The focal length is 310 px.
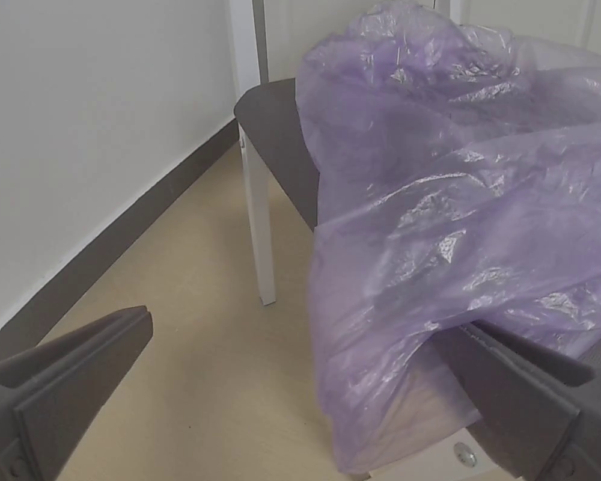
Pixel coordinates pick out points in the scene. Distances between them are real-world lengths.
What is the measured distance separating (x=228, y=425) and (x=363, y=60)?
522 millimetres

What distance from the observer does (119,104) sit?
1.831 feet

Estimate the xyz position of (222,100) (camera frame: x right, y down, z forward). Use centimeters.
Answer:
(-25.0, -43.8, 90.0)

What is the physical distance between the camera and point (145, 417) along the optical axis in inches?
18.11

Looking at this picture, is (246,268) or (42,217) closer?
(42,217)

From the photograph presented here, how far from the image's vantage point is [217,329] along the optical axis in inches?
22.90

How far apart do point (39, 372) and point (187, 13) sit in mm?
860

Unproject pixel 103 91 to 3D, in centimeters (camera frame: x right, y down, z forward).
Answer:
(-40.1, -28.0, 50.7)

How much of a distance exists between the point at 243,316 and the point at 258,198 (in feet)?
0.895

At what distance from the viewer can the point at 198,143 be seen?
86.4 cm

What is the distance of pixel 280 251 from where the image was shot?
715mm

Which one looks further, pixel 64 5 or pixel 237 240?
pixel 237 240

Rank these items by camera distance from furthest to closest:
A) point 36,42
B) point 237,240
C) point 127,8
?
point 237,240, point 127,8, point 36,42

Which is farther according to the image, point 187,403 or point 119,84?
point 119,84

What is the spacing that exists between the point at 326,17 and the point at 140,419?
2.828 feet

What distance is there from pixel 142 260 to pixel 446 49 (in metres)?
0.719

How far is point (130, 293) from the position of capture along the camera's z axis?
2.057ft

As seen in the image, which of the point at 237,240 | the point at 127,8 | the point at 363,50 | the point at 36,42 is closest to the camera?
the point at 363,50

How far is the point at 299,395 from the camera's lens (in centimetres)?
49.9

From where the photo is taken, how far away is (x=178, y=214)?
0.804 metres

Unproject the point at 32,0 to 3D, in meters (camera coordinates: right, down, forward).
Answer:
(-0.439, -0.353, 0.295)

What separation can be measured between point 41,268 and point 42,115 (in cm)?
29.2

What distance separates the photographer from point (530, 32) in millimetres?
455
